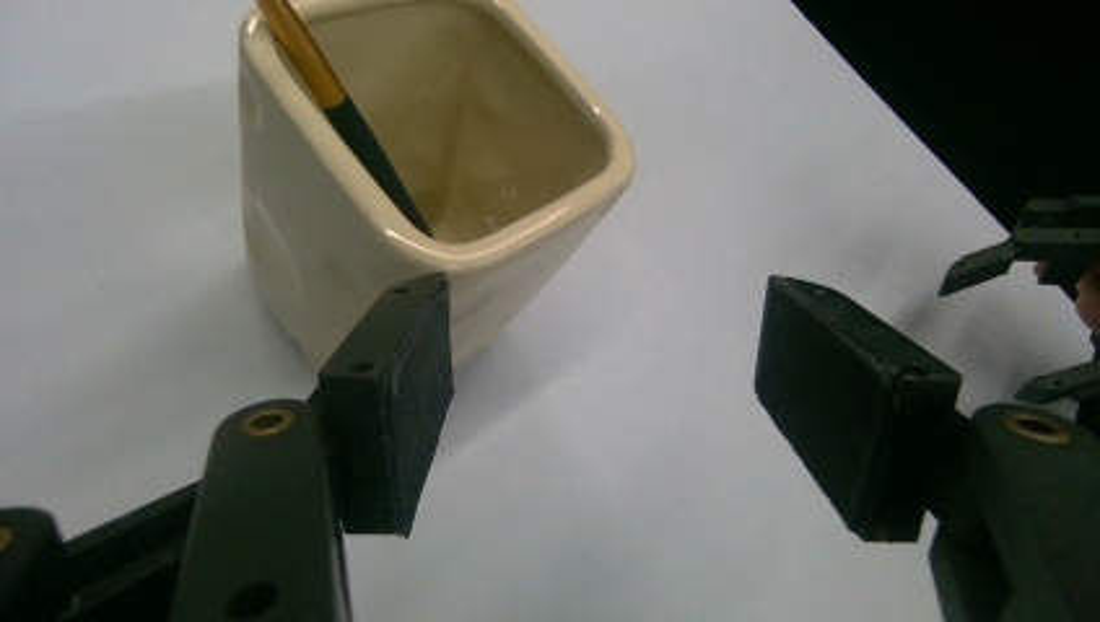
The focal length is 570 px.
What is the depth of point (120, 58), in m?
0.23
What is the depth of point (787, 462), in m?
0.28
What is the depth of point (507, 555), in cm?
20.2
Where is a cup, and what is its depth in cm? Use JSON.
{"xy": [502, 136], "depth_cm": 19.0}
